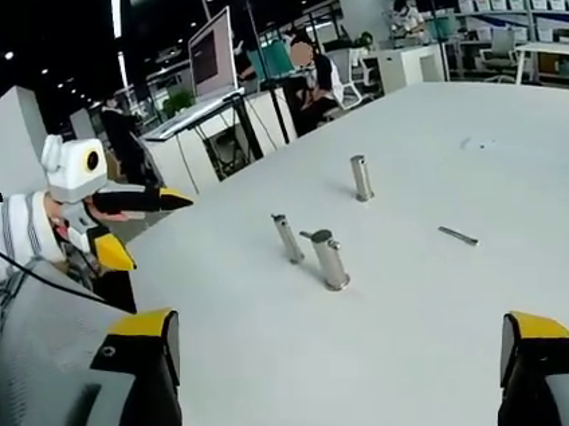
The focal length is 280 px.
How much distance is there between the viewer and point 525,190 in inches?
10.80

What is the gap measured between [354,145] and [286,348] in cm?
47.9

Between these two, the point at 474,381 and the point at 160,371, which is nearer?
the point at 160,371

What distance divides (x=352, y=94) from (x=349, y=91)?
0.038 m

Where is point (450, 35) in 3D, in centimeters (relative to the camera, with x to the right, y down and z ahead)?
(229.3, -254.6, 295.1)

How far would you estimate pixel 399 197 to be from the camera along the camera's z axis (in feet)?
1.234

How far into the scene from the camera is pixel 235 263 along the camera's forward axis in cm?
38.0

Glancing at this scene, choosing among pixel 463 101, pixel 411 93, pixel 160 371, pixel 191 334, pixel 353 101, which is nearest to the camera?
pixel 160 371

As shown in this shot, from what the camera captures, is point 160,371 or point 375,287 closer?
point 160,371

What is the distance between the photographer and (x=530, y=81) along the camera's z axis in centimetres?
289.2

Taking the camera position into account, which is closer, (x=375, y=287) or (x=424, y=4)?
(x=375, y=287)

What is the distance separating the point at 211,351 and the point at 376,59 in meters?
3.827

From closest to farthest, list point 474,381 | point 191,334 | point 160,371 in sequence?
point 160,371 → point 474,381 → point 191,334

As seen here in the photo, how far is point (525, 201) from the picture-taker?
261 mm

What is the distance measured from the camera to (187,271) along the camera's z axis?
0.401m

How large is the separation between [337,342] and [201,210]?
42.2 centimetres

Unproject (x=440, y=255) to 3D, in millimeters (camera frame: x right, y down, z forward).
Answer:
(160, 47, 261)

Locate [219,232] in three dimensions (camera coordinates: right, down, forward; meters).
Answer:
(-0.110, 0.033, 0.468)

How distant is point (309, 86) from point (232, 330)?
8.147 ft

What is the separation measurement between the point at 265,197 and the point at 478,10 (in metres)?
5.518

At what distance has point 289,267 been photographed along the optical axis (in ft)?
1.102

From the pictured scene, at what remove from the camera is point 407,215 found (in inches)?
13.30

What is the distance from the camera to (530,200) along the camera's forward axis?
0.258 m
